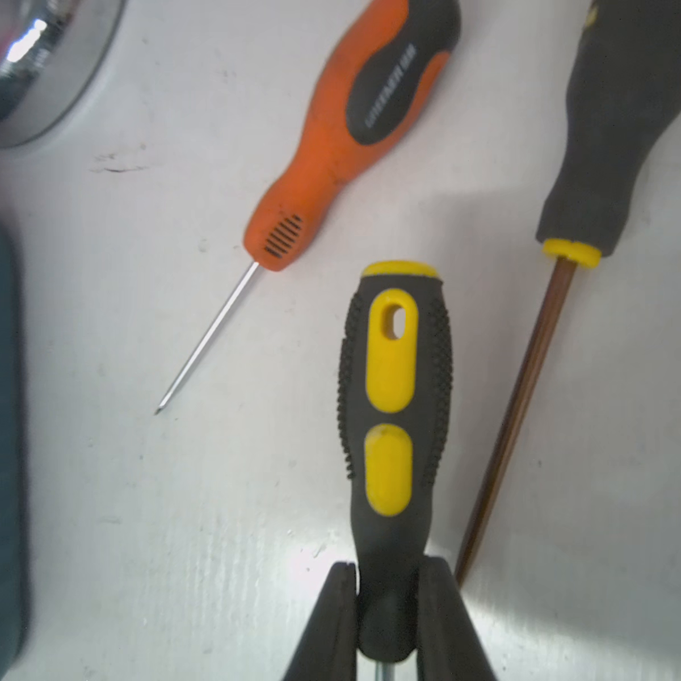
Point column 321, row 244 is 0 millimeters above the tabletop.
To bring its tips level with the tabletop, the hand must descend 23 millimeters.
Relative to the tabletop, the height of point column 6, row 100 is 16 millimeters.
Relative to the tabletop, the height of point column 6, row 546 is 17 millimeters.
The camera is 112 millimeters above the tabletop.
